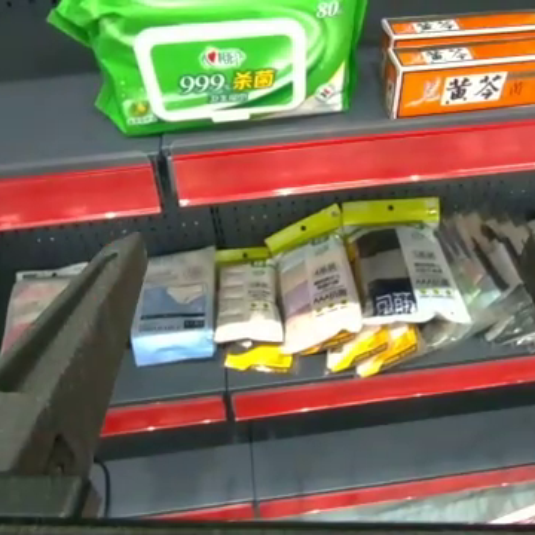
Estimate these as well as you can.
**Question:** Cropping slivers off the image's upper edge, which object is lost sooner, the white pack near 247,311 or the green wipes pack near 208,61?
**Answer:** the green wipes pack

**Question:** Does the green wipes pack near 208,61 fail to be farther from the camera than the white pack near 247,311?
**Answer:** yes

